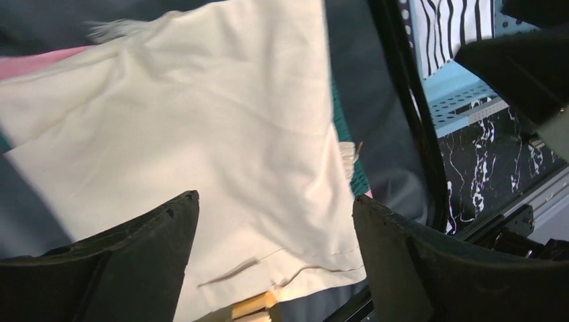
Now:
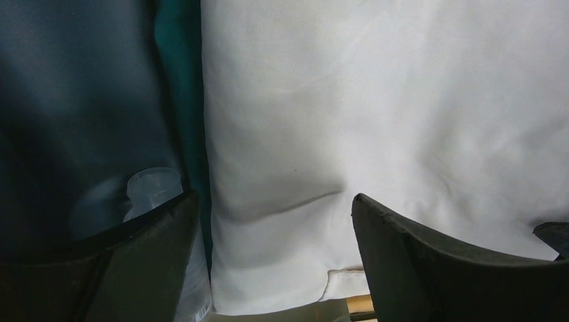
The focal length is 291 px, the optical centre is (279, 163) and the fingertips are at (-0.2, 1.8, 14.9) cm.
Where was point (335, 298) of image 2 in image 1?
[222, 306]
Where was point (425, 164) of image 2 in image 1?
[230, 194]
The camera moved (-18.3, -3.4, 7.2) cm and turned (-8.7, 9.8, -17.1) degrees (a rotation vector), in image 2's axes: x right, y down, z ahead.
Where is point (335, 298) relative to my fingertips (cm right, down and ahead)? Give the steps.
Match in image 1: (222, 306)
Lens distortion: small
With the camera's turn undone = (222, 306) rotated by (8.7, -9.8, 17.1) degrees = (139, 232)
Disparity in x = 139 − 335 = -196 px
Pixels from centre = 139 − 279 = -140 px
Depth = (focal length × move right − pixels from centre × move ahead) ÷ disparity = (291 × (-18.3) − (-140) × 7.2) ÷ (-196) = (-5325.3 − (-1008)) ÷ (-196) = -4317.3 ÷ (-196) = 22.0 cm
Right of the camera = (x − centre x) × depth ÷ focal length = (335 − 279) × 22.0 ÷ 291 = 4.2 cm
Down from the camera = (y − centre y) × depth ÷ focal length = (298 − 163) × 22.0 ÷ 291 = 10.2 cm
From the fingertips = (right, down, depth) − fingertips = (4.2, 10.2, 22.0) − (-0.2, 1.8, 14.9) = (4.4, 8.4, 7.1) cm
Between the fingers? no
